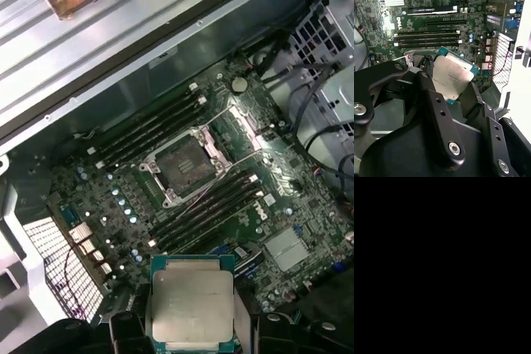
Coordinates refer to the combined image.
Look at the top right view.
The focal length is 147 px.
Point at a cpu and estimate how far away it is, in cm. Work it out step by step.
Position in the image: (452, 75)
Edges: (433, 67), (466, 86)
Size in the image = √((466 - 433)² + (86 - 67)²) = 38 px
Actual size ≈ 4.1 cm
Depth = focal length × actual size / size in the image = 147 × 4.1 / 38 = 15.9 cm
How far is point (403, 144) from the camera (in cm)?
6.4
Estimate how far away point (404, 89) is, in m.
0.108
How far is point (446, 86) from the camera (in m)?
0.156
